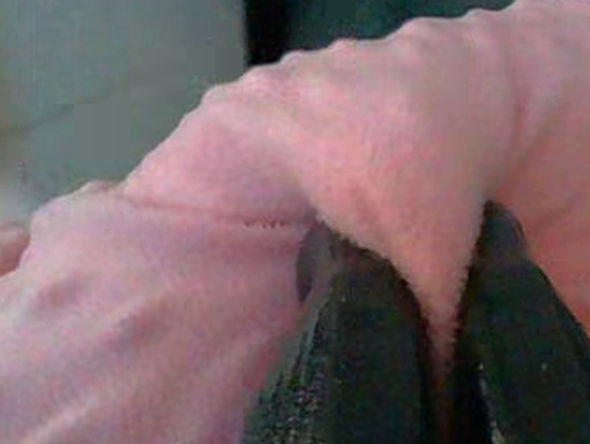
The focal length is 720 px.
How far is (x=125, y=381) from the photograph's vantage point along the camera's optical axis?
92 mm

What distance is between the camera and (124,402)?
9.0 centimetres

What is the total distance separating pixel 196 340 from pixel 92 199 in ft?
0.129

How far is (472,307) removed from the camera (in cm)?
7.0

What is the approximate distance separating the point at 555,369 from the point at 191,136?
70 mm

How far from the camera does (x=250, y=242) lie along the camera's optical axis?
0.107 meters

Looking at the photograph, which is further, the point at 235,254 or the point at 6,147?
the point at 6,147

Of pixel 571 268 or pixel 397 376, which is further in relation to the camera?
pixel 571 268

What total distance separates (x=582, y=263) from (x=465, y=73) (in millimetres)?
39

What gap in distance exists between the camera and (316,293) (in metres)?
0.074

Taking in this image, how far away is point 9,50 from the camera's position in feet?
1.551

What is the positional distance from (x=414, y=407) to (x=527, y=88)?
7.1cm

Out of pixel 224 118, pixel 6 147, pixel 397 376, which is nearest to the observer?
pixel 397 376

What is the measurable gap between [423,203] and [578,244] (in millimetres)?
55

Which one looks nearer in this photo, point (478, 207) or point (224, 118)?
point (478, 207)

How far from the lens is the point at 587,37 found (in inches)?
5.20

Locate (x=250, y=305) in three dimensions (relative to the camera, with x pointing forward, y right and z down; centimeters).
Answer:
(10.1, -0.6, 1.2)

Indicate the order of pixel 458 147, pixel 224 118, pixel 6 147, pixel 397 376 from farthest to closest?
pixel 6 147
pixel 224 118
pixel 458 147
pixel 397 376

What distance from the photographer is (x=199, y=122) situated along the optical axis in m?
0.115

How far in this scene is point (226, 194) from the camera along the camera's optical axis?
11.0 cm

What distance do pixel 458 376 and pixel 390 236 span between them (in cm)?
1.6

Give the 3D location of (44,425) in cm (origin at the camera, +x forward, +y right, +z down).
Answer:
(9.0, -3.0, 2.4)

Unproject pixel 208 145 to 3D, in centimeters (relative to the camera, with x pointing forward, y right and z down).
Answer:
(11.2, -1.3, -1.2)
